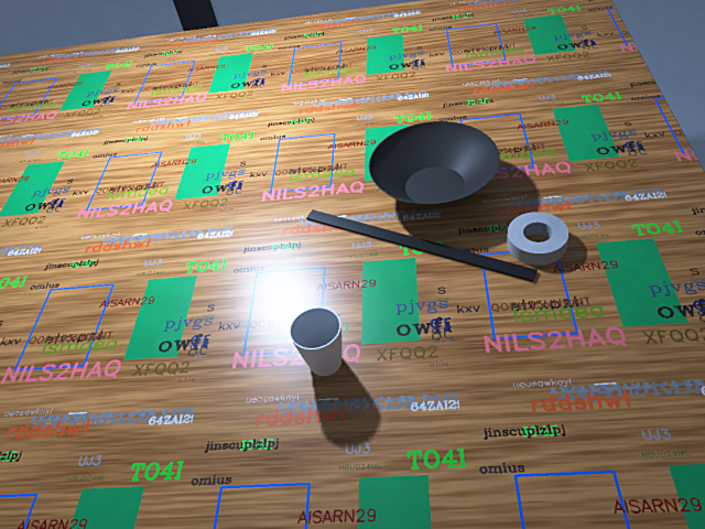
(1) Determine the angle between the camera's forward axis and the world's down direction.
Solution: 44°.
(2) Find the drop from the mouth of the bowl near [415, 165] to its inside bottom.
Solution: 0.04 metres.
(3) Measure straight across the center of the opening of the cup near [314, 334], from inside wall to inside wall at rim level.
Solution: 0.05 metres.
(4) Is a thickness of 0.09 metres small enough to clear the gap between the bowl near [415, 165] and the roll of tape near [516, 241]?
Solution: No.
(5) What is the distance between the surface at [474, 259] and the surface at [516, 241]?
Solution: 0.05 metres.
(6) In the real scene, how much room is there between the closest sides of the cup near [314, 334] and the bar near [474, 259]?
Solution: 0.16 metres.
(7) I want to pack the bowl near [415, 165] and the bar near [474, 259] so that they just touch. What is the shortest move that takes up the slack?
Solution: 0.04 metres.
